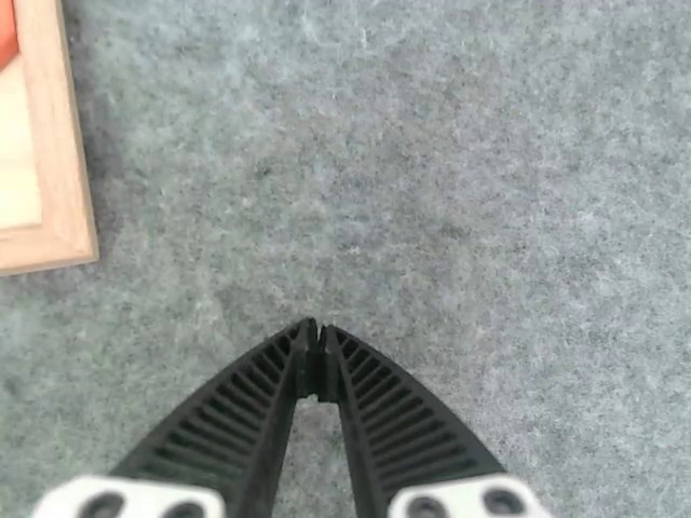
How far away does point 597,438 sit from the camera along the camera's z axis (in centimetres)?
16.7

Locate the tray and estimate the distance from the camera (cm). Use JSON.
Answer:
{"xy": [54, 162], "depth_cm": 12.6}

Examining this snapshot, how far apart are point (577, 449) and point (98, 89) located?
0.19m

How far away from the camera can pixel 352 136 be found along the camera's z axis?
158 millimetres

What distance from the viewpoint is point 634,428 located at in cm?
17.1

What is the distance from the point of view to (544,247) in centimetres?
17.2

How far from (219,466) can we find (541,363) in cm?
12.0

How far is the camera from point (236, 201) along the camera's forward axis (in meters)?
0.14

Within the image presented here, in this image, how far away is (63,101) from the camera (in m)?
0.13

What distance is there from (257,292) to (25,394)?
0.06m

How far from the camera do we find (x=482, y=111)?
0.17 meters

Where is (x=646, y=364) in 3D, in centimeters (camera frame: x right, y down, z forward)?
(10.5, 3.8, 17.6)

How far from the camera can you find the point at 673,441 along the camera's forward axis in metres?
0.17

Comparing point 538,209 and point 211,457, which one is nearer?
point 211,457

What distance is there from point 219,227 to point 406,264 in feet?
0.19

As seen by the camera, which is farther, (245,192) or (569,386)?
(569,386)

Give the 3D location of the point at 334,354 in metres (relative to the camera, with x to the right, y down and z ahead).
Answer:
(-0.005, 0.023, 0.117)

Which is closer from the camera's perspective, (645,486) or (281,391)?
(281,391)
